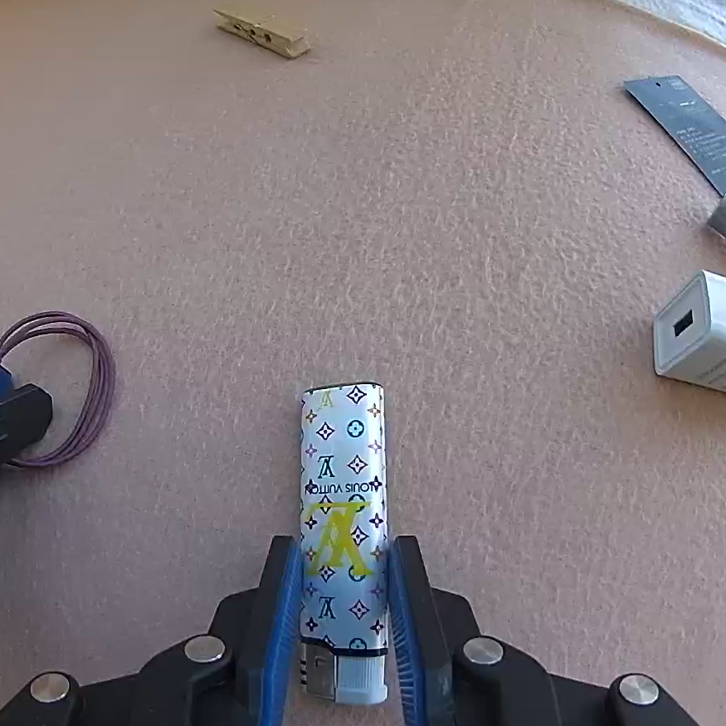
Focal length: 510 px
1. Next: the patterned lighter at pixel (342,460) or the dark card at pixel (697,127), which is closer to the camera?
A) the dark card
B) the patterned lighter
B
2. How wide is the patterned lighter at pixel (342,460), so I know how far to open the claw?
0.8 inches.
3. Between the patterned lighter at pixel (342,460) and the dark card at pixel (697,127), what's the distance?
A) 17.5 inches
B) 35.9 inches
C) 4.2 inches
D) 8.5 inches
D
